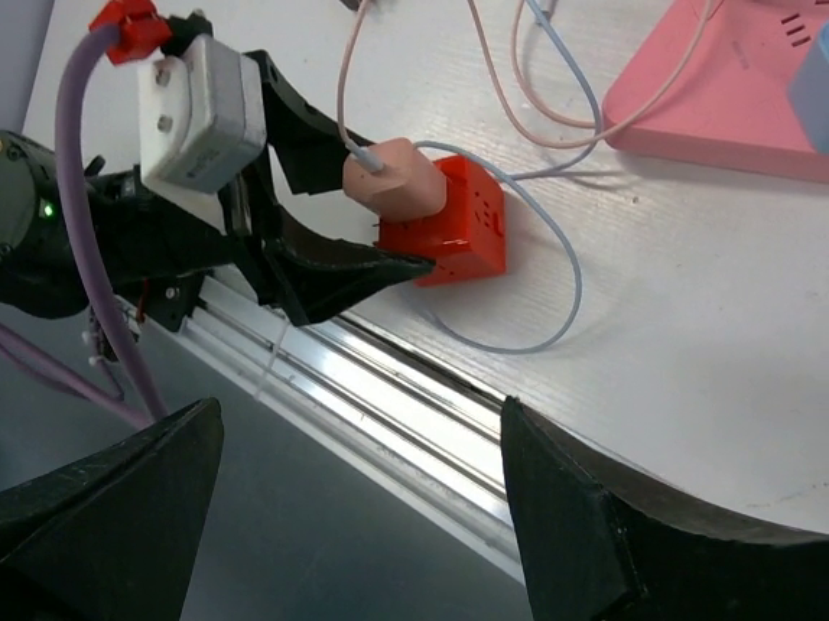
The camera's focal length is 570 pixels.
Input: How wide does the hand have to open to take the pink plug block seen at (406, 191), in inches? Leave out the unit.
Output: 2.0
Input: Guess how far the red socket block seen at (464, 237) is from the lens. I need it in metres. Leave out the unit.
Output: 0.310
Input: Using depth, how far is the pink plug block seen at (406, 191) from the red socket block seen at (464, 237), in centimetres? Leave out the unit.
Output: 4.1
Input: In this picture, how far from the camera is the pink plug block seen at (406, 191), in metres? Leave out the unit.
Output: 0.294
